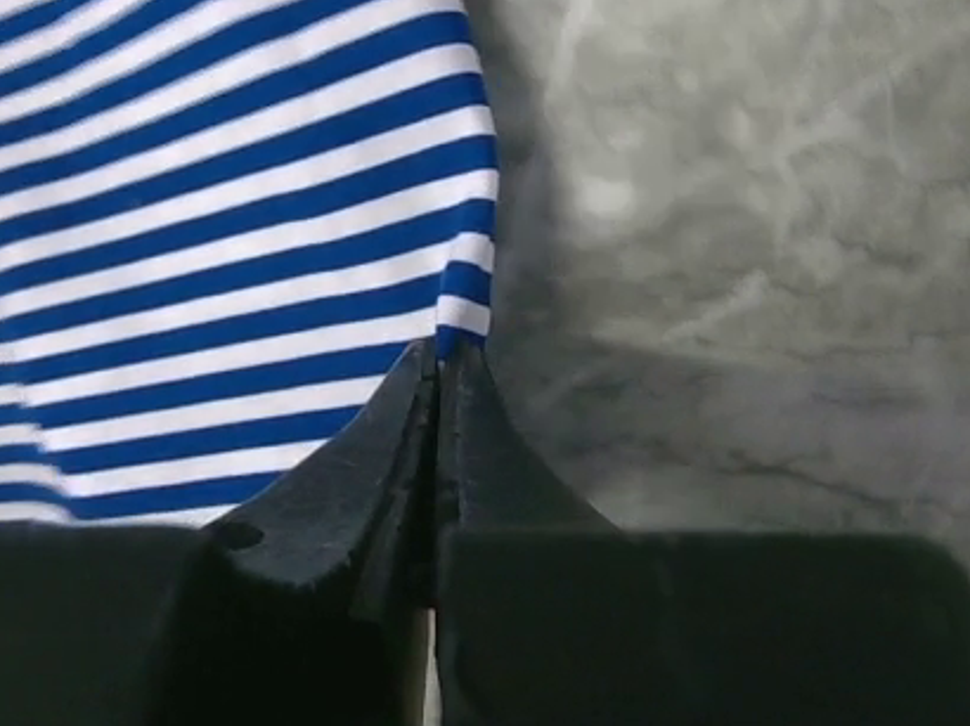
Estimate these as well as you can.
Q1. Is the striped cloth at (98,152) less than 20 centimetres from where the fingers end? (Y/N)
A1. Y.

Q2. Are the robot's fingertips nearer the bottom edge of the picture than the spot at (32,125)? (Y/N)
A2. Y.

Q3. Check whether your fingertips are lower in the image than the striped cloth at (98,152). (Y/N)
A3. Y.

